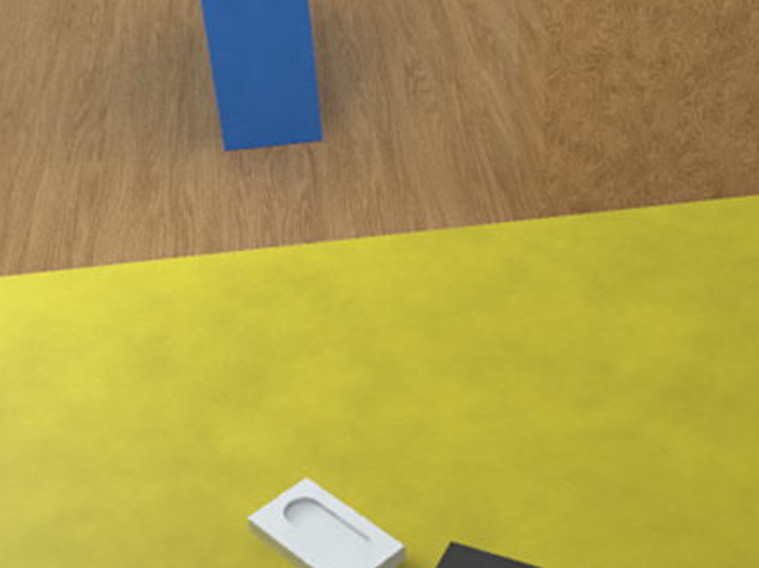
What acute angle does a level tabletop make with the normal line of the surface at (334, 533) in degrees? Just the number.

89

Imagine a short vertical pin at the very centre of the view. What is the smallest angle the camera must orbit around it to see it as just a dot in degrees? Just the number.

56

